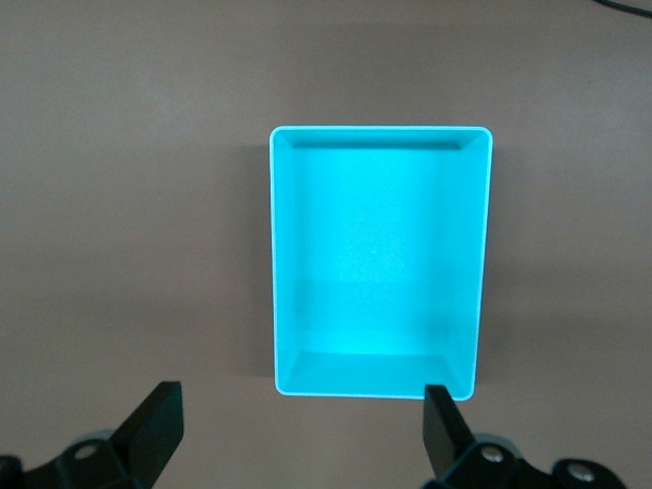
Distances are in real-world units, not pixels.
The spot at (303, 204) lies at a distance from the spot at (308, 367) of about 220 millimetres.
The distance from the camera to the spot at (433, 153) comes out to 536 millimetres.
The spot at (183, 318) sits 607 millimetres from the camera.
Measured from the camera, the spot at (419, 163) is 540 millimetres away.
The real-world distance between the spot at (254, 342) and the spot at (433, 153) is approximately 366 millimetres.
